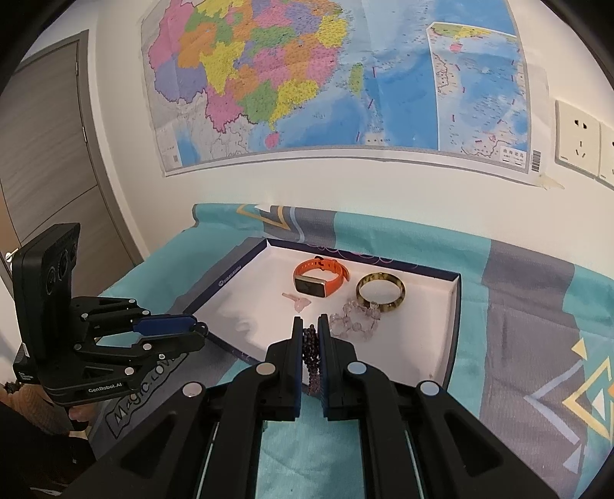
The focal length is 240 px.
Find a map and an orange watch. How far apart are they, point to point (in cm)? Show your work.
Map: at (241, 78), depth: about 31.9 cm
Orange watch: at (312, 286), depth: about 28.9 cm
Difference in the image plane: about 39.1 cm
Depth difference = 31.9 - 28.9 = 3.0 cm
Total distance = sqrt(difference in the image plane^2 + depth difference^2) = sqrt(39.1^2 + 3.0^2) = 39.2 cm
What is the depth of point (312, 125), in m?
0.324
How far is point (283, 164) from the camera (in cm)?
39.7
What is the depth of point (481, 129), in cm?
19.8
